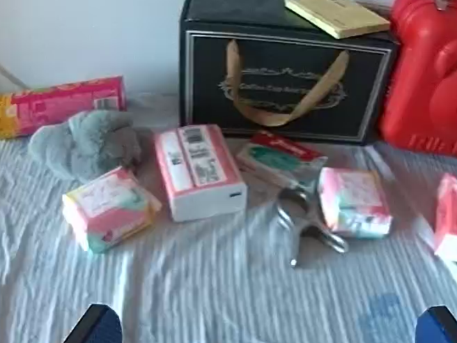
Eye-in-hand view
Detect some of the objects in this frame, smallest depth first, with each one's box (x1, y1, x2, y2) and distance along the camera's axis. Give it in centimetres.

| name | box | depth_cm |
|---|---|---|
| pink tissue pack | [63, 168, 162, 254] | 44.9 |
| pink and white box | [155, 125, 247, 222] | 48.5 |
| gray cloth bundle | [29, 110, 141, 182] | 49.1 |
| pink tissue pack | [319, 167, 392, 238] | 49.7 |

